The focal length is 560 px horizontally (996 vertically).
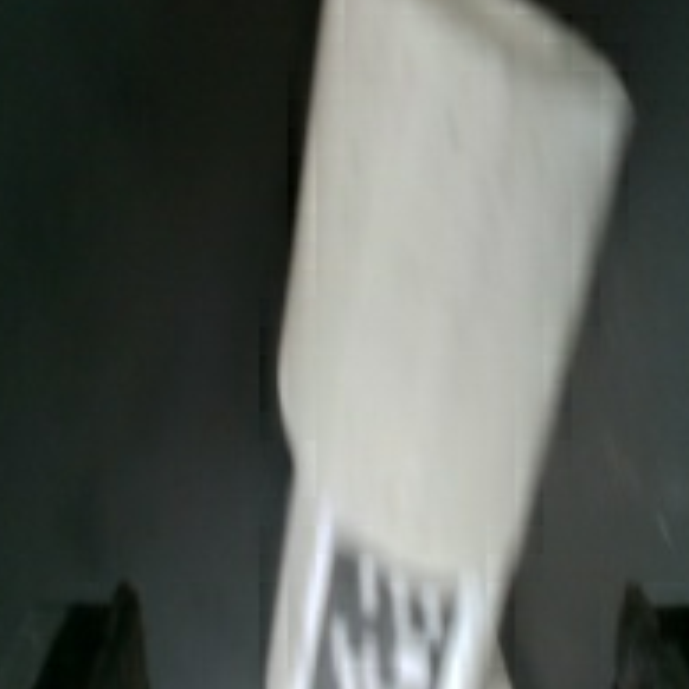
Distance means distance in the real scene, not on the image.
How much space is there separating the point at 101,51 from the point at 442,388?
75mm

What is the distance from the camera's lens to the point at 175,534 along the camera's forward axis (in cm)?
12.5

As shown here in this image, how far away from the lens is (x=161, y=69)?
0.11 meters

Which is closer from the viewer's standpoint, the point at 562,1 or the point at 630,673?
the point at 630,673

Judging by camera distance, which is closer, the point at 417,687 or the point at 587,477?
the point at 417,687

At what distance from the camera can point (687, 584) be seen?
0.13 metres

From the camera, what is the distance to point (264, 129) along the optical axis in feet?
0.36

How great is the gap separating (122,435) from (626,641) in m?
0.10

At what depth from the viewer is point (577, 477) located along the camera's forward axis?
4.86 inches

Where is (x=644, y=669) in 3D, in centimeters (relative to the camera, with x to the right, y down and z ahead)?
(4.2, 2.6, 7.8)

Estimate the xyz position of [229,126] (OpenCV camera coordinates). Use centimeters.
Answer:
(-2.3, -2.4, 11.1)

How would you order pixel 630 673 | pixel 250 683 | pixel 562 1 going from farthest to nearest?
pixel 250 683, pixel 562 1, pixel 630 673

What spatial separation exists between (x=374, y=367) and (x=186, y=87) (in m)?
0.05

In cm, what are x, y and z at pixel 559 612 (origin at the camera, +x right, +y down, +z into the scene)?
(4.9, 3.5, 12.9)

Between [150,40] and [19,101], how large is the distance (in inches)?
1.05

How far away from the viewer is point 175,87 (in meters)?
0.11

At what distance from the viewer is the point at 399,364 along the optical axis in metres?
0.08

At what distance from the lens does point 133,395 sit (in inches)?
4.72

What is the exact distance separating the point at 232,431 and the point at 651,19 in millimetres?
96

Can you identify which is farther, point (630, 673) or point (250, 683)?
point (250, 683)

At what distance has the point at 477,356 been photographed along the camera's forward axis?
8.1 cm

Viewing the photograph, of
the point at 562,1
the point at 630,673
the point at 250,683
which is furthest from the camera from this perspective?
the point at 250,683

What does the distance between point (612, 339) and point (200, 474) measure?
3.53 inches
